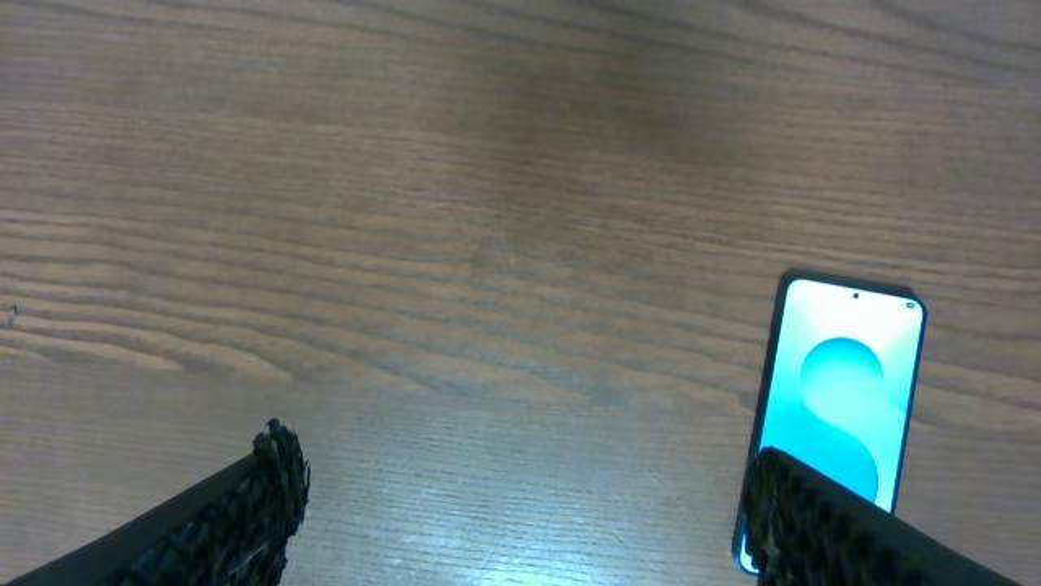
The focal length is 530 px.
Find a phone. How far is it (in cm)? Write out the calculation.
Position in the image: (848, 331)
Endpoints: (763, 376), (910, 401)
Size in pixels = √((910 - 763)² + (401 - 376)²) = 149 px
Physical size ≈ 7.6 cm
Depth = focal length × physical size / size in pixels = 530 × 7.6 / 149 = 27.0 cm
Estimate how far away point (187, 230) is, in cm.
28.8
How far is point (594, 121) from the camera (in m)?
0.29
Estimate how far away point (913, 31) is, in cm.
28.8
